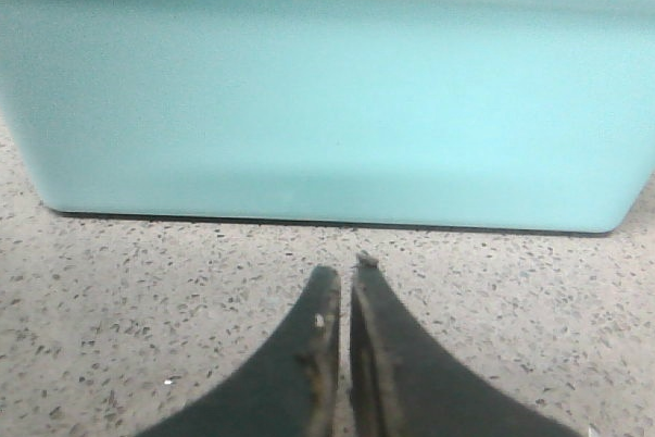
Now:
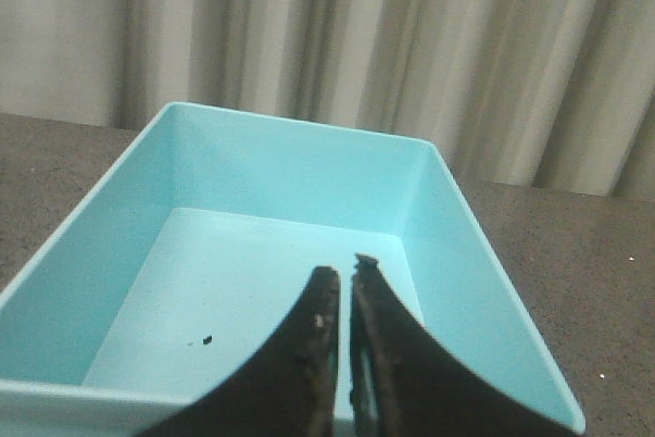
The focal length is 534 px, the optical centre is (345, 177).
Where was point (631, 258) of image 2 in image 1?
out of view
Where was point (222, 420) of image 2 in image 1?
on the gripper
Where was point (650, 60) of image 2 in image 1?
out of view
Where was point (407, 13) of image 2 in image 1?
out of view
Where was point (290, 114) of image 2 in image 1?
out of view
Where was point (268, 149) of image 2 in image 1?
out of view
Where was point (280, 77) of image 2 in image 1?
out of view
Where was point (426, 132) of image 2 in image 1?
out of view
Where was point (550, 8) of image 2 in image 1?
out of view
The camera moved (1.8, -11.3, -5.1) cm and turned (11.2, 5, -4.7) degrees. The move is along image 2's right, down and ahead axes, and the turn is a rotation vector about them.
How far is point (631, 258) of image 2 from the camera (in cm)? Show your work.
Same point in image 1: out of view, so can't triangulate
Estimated depth ≈ 58.4 cm
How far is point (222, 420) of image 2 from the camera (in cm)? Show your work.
Same point in image 1: it moves with the camera, so can't triangulate
Estimated depth ≈ 5.7 cm
